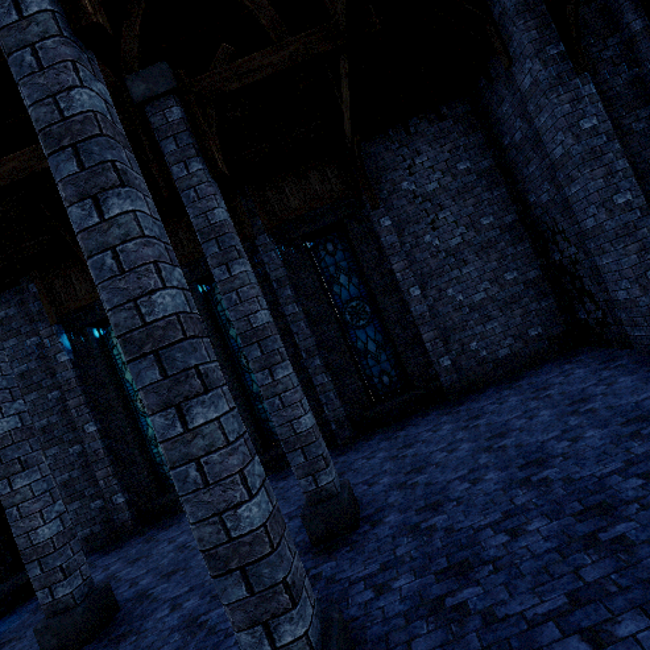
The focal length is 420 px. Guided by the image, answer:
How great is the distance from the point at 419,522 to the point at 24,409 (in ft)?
19.9

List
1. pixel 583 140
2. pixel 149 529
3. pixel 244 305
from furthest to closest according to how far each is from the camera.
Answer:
1. pixel 149 529
2. pixel 583 140
3. pixel 244 305

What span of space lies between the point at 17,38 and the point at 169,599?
6.90m

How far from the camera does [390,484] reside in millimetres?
6971

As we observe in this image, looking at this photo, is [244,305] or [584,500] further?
[244,305]

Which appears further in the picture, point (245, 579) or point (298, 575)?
point (298, 575)

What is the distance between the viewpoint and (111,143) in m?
3.26

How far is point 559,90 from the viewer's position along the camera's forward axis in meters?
7.30

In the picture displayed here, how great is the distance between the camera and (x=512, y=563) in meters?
3.83

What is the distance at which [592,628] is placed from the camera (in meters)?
2.84

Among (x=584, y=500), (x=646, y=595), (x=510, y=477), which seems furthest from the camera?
(x=510, y=477)

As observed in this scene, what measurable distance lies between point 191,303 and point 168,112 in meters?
4.28

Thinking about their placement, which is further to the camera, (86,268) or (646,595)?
(86,268)

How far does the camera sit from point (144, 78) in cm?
629

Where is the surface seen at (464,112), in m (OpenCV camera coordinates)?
(3.66, -5.54, 10.67)

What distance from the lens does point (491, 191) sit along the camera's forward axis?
1058 centimetres

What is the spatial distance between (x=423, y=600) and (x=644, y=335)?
6.56 meters

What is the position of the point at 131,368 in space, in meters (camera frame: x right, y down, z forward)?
(-1.37, 0.31, 3.14)

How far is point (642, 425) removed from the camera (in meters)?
5.19

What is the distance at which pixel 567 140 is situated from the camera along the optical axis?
733 cm

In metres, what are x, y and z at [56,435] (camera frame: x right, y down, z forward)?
(-6.84, 2.83, 11.42)

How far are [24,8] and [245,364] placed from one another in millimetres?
8907

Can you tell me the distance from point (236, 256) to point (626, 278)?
22.4 feet
